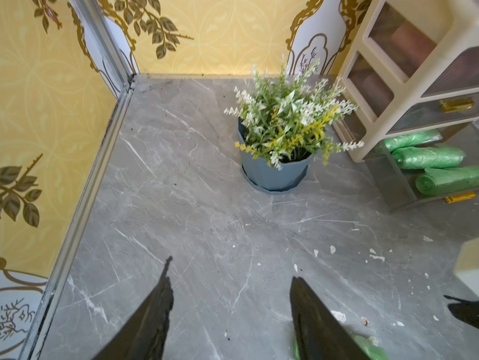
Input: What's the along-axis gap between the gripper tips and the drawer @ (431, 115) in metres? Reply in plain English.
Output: The drawer @ (431, 115) lies ahead of the gripper tips, along the gripper axis, by 0.268 metres.
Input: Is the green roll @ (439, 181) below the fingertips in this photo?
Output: No.
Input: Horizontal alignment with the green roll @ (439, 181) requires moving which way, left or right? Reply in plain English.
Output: To bring the tool in line with the green roll @ (439, 181), nudge it right.
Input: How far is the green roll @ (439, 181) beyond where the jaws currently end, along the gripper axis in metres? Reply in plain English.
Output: The fingertips would draw level with the green roll @ (439, 181) after a forward move of 0.237 metres.
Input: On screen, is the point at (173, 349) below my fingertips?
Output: Yes.
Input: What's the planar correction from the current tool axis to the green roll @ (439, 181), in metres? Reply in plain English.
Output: To center the green roll @ (439, 181) on the tool axis, the gripper moves 0.361 metres right and 0.078 metres down.
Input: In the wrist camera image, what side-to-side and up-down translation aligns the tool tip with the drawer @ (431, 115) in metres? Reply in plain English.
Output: The alignment correction needed for the drawer @ (431, 115) in the end effector's frame is 0.330 metres right and 0.021 metres up.
